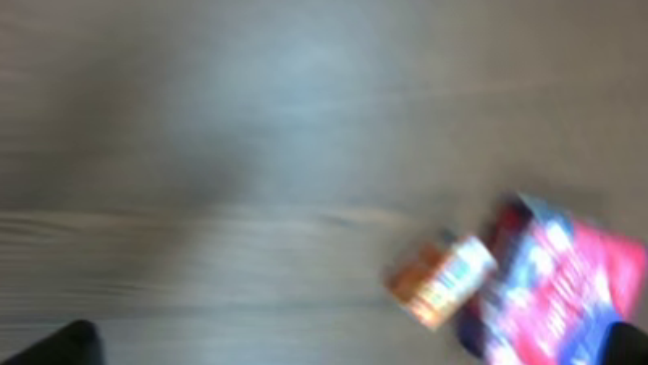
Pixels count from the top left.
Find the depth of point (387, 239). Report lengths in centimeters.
42.4cm
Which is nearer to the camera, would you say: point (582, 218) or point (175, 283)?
Point (175, 283)
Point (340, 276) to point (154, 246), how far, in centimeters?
14.3cm
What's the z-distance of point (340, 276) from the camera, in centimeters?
42.0cm
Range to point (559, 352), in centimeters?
40.5cm
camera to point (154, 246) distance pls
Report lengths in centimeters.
38.5cm
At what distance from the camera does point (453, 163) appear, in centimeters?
43.0cm
